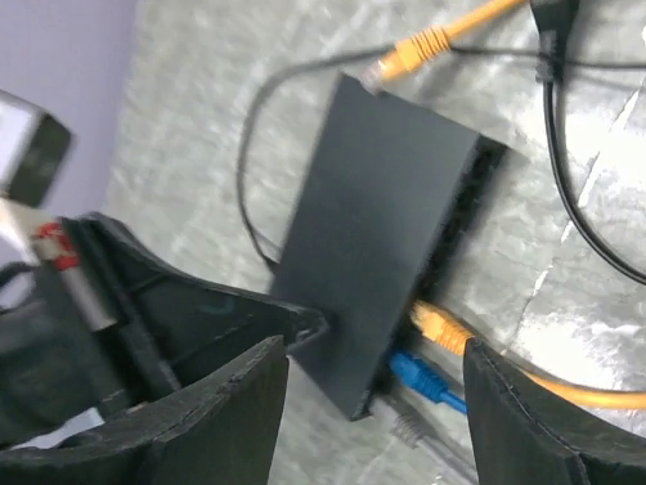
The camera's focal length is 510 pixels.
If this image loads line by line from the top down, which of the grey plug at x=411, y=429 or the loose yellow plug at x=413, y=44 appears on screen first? the loose yellow plug
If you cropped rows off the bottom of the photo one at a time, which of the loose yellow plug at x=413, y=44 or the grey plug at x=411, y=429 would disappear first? the grey plug
